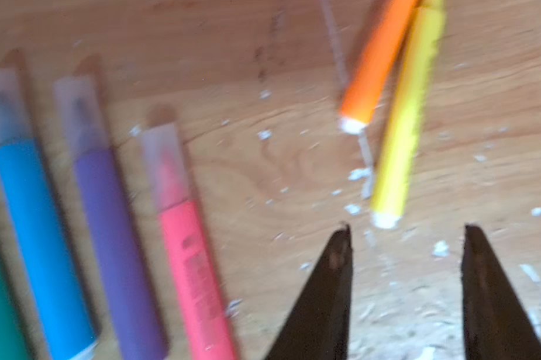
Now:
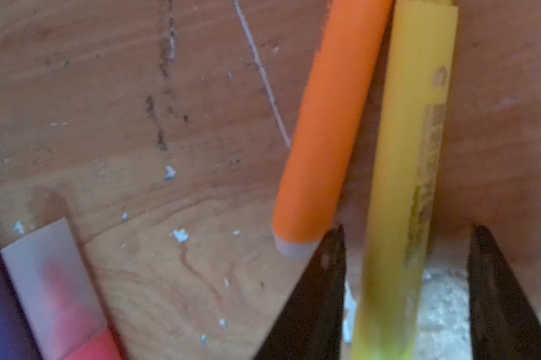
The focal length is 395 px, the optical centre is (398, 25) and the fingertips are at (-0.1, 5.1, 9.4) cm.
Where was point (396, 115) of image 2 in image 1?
[413, 61]
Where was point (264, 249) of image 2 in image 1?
[322, 142]
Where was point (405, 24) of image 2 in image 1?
[421, 19]
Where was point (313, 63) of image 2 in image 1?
[370, 34]
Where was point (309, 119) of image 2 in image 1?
[369, 59]
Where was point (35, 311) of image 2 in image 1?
[142, 183]
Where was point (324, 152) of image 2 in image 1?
[375, 77]
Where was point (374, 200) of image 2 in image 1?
[398, 103]
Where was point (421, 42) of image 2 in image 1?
[428, 28]
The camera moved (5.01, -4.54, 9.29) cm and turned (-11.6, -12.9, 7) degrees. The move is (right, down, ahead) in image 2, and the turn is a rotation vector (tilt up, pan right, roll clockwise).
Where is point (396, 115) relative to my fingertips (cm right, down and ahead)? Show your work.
Match in image 1: (413, 61)
Lens distortion: small
Without the rotation = (413, 61) rotated by (11.6, 12.9, -7) degrees = (504, -27)
Shift in y = -27 − 115 = -142 px
Pixels from centre = -27 − 25 = -52 px
Depth = (focal length × move down − pixels from centre × move ahead) ÷ shift = (395 × (-4.54) − (-52) × 9.29) ÷ (-142) = (-1793.3 − (-483.08)) ÷ (-142) = -1310.22 ÷ (-142) = 9.2 cm
Right of the camera = (x − centre x) × depth ÷ focal length = (396 − 398) × 9.2 ÷ 395 = 0.0 cm
Down from the camera = (y − centre y) × depth ÷ focal length = (115 − 25) × 9.2 ÷ 395 = 2.1 cm
Offset = (right, down, depth) − fingertips = (0.0, 2.1, 9.2) − (-0.1, 5.1, 9.4) = (0.1, -3.0, -0.2) cm
Would closing now pinch that exact spot? no
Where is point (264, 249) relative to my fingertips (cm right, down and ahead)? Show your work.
Match in image 1: (322, 142)
Lens distortion: small
Without the rotation = (322, 142) rotated by (11.6, 12.9, -7) degrees = (422, 60)
Shift in y = 60 − 249 = -189 px
Pixels from centre = 60 − 25 = 35 px
Depth = (focal length × move down − pixels from centre × move ahead) ÷ shift = (395 × (-4.54) − 35 × 9.29) ÷ (-189) = (-1793.3 − 325.15) ÷ (-189) = -2118.45 ÷ (-189) = 11.2 cm
Right of the camera ≈ -3.8 cm
Down from the camera ≈ 6.0 cm
Offset = (right, down, depth) − fingertips = (-3.8, 6.0, 11.2) − (-0.1, 5.1, 9.4) = (-3.7, 0.9, 1.8) cm
Would closing now pinch that exact spot? maybe
